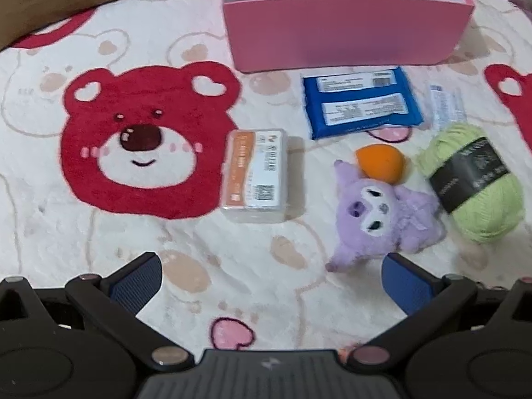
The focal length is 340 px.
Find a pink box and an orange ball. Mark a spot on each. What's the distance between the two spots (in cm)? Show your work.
Pink box: pixel (342, 13), depth ≈ 32.9 cm
Orange ball: pixel (380, 163), depth ≈ 32.4 cm
Difference in the image plane ≈ 16.2 cm
Depth difference = 32.9 - 32.4 = 0.5 cm
Total distance = √(difference in the image plane² + depth difference²) = √(16.2² + 0.5²) = 16.2 cm
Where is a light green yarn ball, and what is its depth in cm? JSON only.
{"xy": [495, 210], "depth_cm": 25.9}
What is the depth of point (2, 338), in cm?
5.2
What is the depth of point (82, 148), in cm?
37.2
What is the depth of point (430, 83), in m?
0.389
